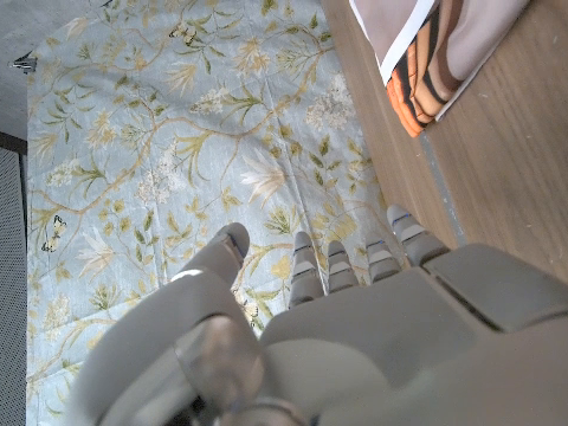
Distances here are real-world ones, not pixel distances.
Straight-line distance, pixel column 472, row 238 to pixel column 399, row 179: 176 millimetres.
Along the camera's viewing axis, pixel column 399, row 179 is 390 millimetres out.
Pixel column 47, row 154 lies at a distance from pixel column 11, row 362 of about 877 millimetres.
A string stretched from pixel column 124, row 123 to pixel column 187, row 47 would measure 242 millimetres.
